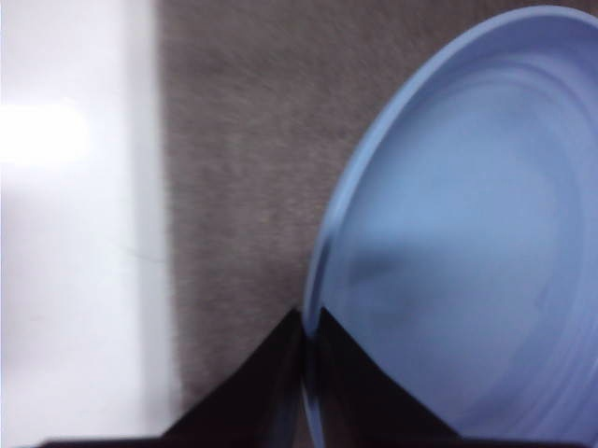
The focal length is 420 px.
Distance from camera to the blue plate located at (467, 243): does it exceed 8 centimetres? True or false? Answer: True
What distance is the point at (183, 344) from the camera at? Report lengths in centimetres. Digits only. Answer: 20.1
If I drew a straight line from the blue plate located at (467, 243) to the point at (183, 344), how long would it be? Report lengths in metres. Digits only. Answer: 0.136
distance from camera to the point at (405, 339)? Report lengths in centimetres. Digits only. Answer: 15.7
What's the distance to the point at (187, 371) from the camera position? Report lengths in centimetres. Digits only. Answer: 20.2
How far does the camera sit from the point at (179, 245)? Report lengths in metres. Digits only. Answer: 0.200
